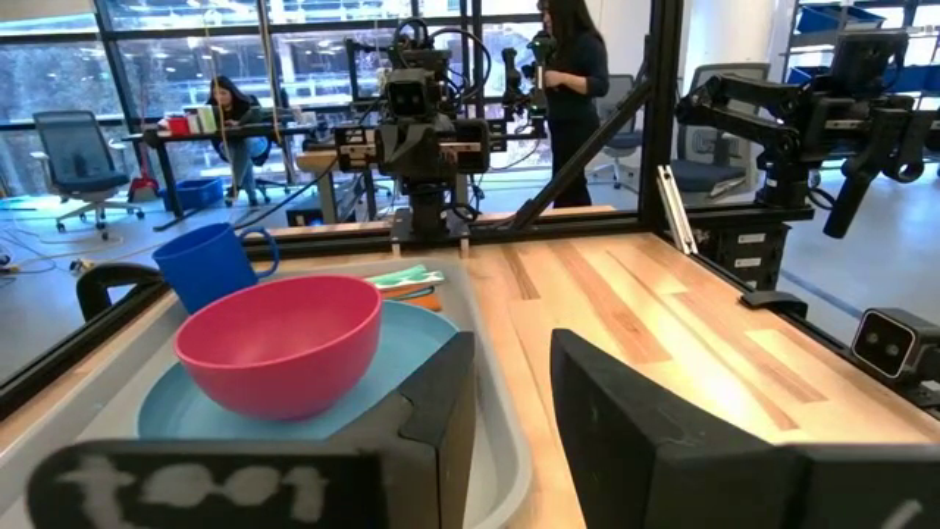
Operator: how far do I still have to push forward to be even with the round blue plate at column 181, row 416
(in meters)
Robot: I'd say 0.212 m.
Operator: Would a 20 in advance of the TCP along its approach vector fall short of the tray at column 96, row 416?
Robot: no
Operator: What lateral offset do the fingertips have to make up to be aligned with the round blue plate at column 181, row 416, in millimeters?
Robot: 241 mm left to line up with the round blue plate at column 181, row 416.
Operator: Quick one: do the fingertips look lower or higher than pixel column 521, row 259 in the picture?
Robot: The fingertips are lower in the picture.
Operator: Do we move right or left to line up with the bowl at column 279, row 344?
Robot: I'd say left.
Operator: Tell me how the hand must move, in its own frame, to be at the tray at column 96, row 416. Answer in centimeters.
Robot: In the end effector's own frame, reaching the tray at column 96, row 416 takes a move of 31.7 cm left, 18.7 cm down and 22.1 cm forward.
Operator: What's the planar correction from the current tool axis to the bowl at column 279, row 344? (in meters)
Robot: The sideways and vertical offset from the gripper's axis to the bowl at column 279, row 344 is 0.180 m left and 0.148 m down.
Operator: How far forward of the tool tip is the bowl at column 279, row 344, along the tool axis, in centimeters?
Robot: Approx. 27.0 cm.
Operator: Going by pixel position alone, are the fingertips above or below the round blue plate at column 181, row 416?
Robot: The fingertips appear above the round blue plate at column 181, row 416 in the shot.
